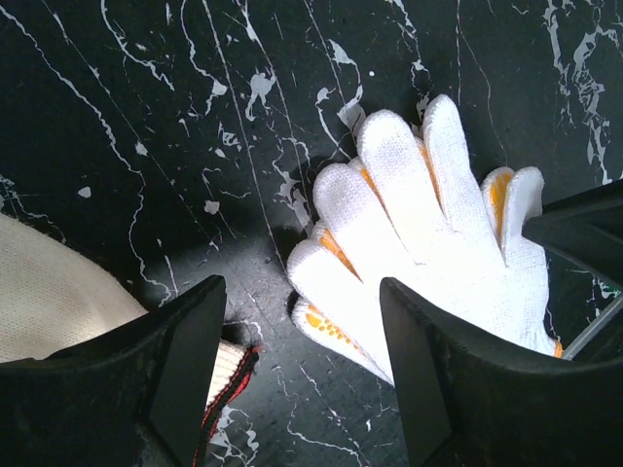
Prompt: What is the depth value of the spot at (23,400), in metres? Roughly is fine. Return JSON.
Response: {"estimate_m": 0.05}

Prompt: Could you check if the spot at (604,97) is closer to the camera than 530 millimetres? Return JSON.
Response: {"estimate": true}

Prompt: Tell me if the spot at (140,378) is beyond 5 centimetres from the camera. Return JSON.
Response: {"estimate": true}

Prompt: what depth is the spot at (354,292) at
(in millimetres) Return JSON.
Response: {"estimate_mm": 189}

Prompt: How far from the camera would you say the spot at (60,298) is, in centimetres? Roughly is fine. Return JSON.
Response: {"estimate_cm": 14}

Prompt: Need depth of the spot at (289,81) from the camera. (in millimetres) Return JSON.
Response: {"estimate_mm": 168}

